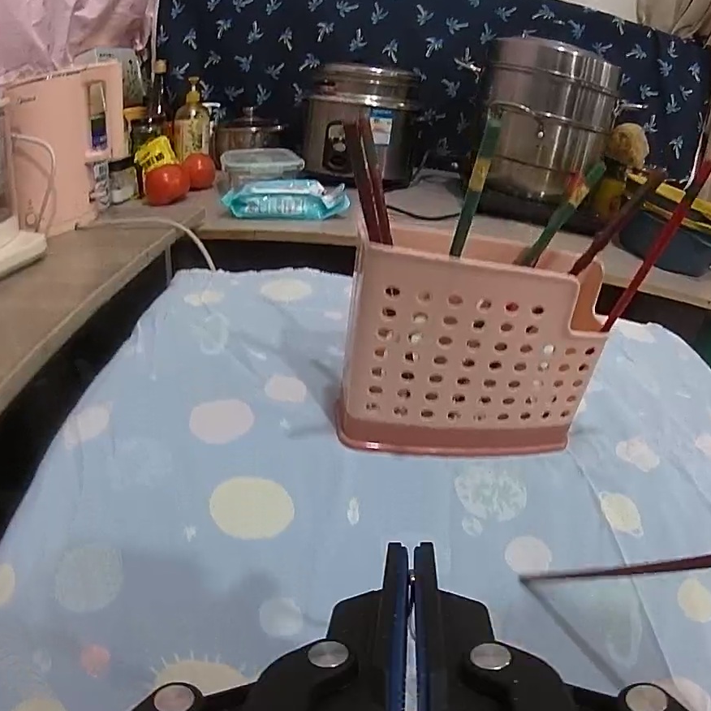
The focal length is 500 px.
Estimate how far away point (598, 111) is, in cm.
75.8
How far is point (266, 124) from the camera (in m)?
0.976
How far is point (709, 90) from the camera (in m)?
0.909
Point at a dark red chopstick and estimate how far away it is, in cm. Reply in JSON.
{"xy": [704, 168], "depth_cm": 26.7}
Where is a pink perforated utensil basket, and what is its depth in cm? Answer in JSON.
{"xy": [475, 355], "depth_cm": 32.1}
